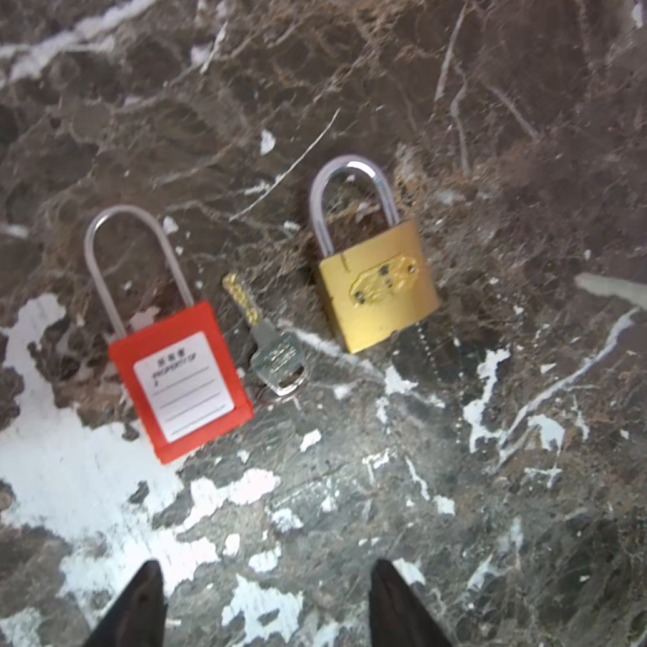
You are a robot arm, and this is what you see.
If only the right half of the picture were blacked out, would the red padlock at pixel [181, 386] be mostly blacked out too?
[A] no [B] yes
A
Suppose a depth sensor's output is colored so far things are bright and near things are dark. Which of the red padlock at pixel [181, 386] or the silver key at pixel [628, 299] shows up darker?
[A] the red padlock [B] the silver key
A
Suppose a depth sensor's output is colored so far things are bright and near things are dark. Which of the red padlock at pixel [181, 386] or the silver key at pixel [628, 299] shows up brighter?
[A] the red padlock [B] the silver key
B
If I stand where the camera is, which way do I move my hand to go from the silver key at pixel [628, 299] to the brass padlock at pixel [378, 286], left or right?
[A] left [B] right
A
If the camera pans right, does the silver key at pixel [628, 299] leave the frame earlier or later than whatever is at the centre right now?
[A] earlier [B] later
B
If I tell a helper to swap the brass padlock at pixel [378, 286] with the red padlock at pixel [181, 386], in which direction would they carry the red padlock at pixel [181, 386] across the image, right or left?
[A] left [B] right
B
